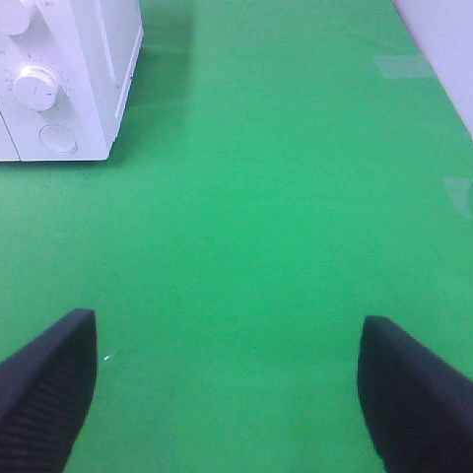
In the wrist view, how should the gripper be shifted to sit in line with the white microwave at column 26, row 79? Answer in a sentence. To point right at the white microwave at column 26, row 79, I need to shift 6.8 inches to the left and 1.2 inches up.
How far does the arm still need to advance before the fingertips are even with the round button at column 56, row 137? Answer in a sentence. Ignoring sideways offset, the round button at column 56, row 137 is ahead of the fingertips along the gripper's axis by 15.4 inches.
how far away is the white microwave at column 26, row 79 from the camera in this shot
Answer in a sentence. The depth of the white microwave at column 26, row 79 is 17.0 inches.
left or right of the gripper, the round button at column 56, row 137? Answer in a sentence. For alignment with the round button at column 56, row 137, the direction of travel is left.
